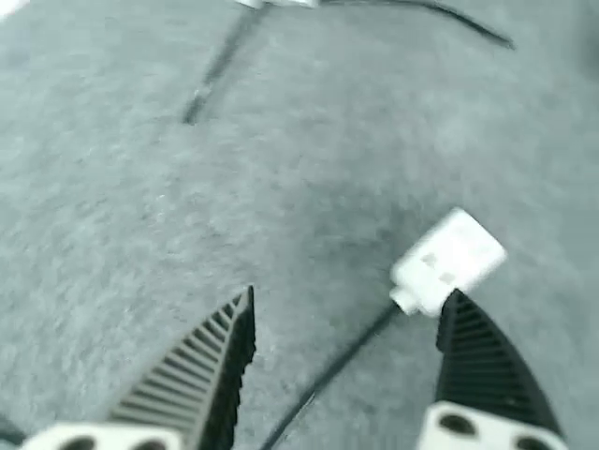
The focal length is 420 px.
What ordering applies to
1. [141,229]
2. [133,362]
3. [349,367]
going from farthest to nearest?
[141,229] → [133,362] → [349,367]

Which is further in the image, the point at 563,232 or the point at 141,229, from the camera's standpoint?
the point at 141,229

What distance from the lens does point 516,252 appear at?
22.3cm

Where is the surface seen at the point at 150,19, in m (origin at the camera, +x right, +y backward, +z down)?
(-0.110, -0.316, -0.154)

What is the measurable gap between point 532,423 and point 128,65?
323 millimetres

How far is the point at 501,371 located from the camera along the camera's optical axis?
0.290 feet

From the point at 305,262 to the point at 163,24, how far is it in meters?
0.210

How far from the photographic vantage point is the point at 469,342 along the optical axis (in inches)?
3.88

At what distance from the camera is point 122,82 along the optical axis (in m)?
0.305

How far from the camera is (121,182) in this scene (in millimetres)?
281

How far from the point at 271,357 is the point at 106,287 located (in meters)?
0.113

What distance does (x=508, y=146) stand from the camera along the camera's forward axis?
0.239 meters

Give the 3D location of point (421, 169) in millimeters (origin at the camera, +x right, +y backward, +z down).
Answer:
(72, -244, -33)

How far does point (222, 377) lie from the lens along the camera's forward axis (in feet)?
0.299

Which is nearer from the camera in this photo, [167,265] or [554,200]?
[554,200]

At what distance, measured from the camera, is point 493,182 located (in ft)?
0.771

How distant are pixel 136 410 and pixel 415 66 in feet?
0.816

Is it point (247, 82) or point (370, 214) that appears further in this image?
point (247, 82)

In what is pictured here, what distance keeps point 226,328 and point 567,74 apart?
24.8 centimetres

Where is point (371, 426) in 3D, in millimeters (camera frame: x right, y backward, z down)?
(37, -212, 100)

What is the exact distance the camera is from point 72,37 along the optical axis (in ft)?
1.072

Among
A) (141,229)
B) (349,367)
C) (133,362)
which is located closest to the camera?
(349,367)

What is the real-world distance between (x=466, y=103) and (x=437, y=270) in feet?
0.351
